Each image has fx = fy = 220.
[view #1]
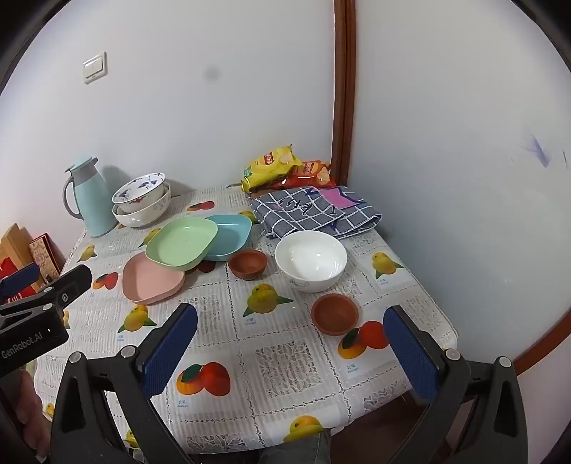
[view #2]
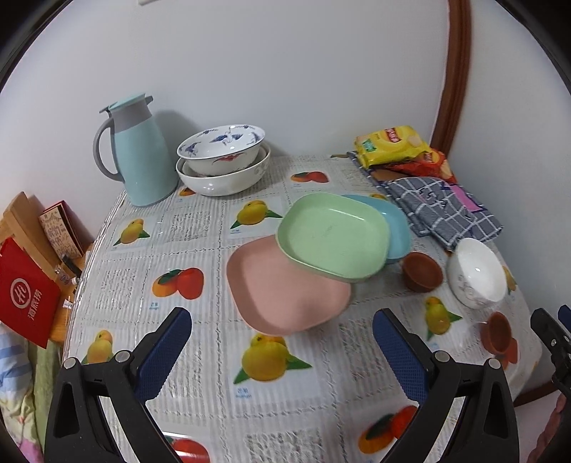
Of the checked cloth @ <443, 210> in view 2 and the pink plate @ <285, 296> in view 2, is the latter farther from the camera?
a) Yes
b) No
b) No
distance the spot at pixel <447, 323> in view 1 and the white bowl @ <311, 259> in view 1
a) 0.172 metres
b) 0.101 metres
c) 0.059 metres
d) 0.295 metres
d) 0.295 metres
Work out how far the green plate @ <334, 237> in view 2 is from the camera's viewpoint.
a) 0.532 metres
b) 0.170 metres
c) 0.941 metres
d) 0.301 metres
d) 0.301 metres
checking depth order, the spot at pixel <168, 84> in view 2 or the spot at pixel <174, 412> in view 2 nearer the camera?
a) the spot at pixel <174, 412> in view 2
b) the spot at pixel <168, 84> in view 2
a) the spot at pixel <174, 412> in view 2
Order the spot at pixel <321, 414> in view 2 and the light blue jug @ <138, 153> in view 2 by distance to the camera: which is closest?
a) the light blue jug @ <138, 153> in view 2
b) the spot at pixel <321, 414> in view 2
b) the spot at pixel <321, 414> in view 2
